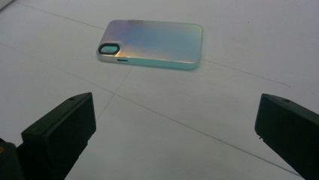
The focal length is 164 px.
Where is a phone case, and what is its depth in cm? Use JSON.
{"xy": [150, 44], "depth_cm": 23.5}
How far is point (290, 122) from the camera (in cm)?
7.3
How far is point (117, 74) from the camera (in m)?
0.23
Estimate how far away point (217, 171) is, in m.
0.16
